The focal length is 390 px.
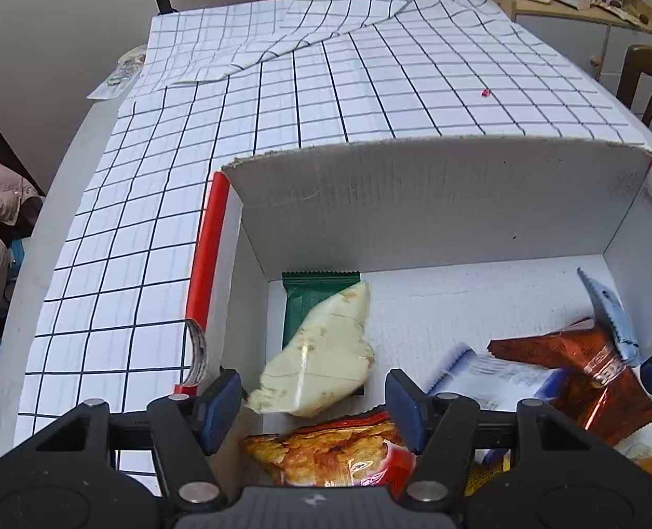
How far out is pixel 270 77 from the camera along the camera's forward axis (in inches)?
19.44

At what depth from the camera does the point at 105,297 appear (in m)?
0.302

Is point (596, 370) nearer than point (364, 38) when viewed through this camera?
Yes

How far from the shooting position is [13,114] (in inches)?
30.53

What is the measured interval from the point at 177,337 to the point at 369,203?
168 millimetres

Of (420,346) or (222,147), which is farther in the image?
(222,147)

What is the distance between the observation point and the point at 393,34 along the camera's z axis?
548 mm

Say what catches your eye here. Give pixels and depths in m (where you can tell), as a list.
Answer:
- light blue sachet (608,313): 0.176 m
- white-blue packet (489,380)
- green bar (312,292)
- pale cream packet (323,348): 0.191 m
- red chips bag (338,452): 0.154 m
- white cardboard box (421,198): 0.226 m

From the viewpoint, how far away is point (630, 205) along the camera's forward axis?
0.710 feet

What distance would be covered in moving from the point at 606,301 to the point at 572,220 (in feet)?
0.232

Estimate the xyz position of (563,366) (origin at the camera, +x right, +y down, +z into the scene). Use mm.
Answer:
(128, 53, 175)

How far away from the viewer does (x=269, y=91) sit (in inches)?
18.40

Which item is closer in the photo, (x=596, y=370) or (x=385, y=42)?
(x=596, y=370)

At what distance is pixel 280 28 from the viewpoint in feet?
1.969

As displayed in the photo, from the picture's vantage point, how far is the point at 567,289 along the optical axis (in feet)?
0.825

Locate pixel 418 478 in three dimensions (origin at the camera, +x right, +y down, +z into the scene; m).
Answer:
(0.017, 0.038, 0.061)

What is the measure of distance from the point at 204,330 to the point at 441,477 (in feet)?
0.386

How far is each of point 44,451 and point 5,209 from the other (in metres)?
0.953
